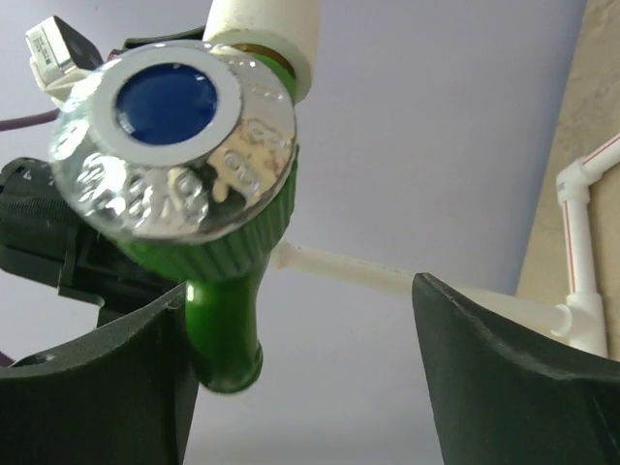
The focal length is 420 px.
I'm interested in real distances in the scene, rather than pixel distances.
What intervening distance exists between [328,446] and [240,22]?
63.0cm

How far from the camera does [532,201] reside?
0.631 metres

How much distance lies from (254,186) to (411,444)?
2.196 feet

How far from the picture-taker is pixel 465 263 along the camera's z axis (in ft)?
2.065

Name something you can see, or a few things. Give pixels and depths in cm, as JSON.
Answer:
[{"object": "embossed chrome cap", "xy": [175, 140], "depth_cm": 7.7}]

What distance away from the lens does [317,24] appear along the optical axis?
0.148 metres

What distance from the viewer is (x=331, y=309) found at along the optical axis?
620 mm

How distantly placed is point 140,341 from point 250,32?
3.73 inches

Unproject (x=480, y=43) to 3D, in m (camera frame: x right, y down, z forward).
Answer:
(0.255, -0.284, 0.626)

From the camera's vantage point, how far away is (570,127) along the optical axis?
567 millimetres

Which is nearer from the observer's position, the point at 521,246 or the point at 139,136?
the point at 139,136

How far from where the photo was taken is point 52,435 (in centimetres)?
6.1

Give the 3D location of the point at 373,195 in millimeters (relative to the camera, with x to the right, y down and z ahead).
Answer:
(93, -55, 621)

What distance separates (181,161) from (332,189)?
54.7cm

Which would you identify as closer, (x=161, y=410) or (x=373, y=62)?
(x=161, y=410)

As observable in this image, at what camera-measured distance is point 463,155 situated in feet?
2.057

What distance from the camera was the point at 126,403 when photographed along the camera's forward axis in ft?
0.273

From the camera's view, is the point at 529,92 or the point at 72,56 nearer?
the point at 72,56
